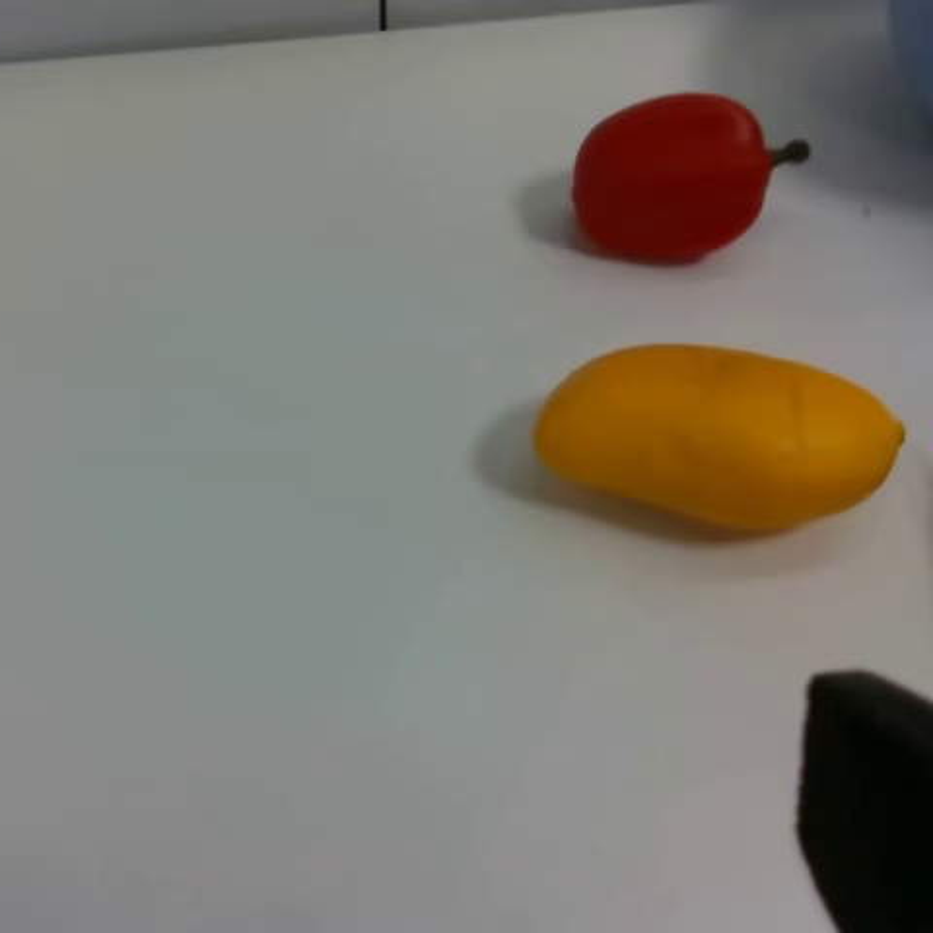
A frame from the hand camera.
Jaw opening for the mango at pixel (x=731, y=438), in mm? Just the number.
62
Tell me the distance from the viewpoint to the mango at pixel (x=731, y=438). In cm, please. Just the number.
39.3
